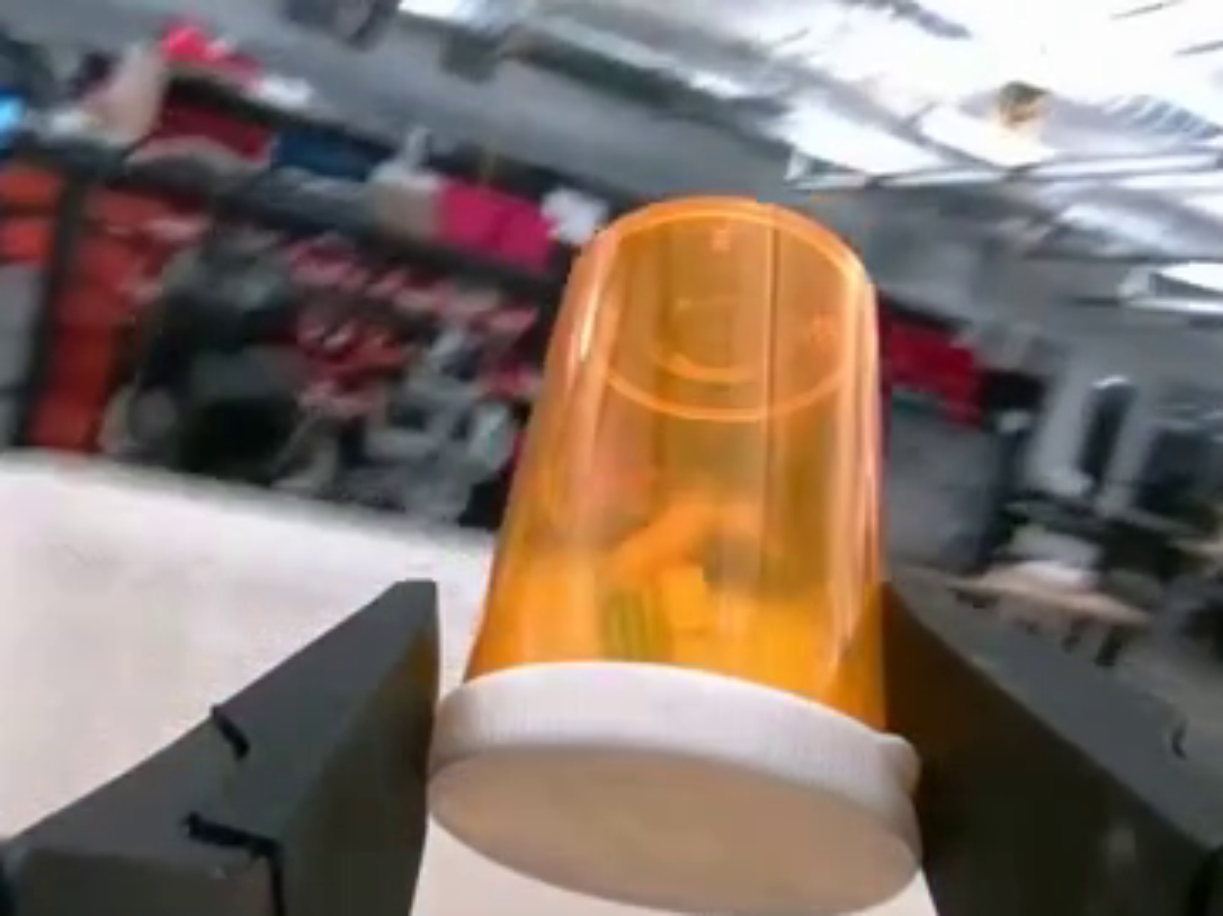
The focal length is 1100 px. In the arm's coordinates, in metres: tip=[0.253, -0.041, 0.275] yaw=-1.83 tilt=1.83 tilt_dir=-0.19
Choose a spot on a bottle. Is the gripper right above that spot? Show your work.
Bottle: at (684, 556)
Where the gripper would land: (651, 621)
Offset right in the picture ≈ -0.002 m
Offset up in the picture ≈ -0.017 m (measured in the arm's xy plane; from this camera angle, the point appears above the landing spot)
Picture right, in the arm's axes = (cos(yaw), sin(yaw)) = (cos(-1.83), sin(-1.83)) = (-0.256, -0.967)
Picture up, in the arm's axes = (-sin(yaw), cos(yaw)) = (0.967, -0.256)
Move = offset right * picture right + offset up * picture up = -0.002 * (-0.256, -0.967) + (-0.017) * (0.967, -0.256) = (-0.016, 0.006) m
New position = tip + move = (0.253, -0.041) + (-0.016, 0.006) = (0.237, -0.035) m
Distance to move = sqrt((-0.016)^2 + 0.006^2) = 0.017 m
Lined up (within 0.02 m)? 0.017 < 0.02, so yes
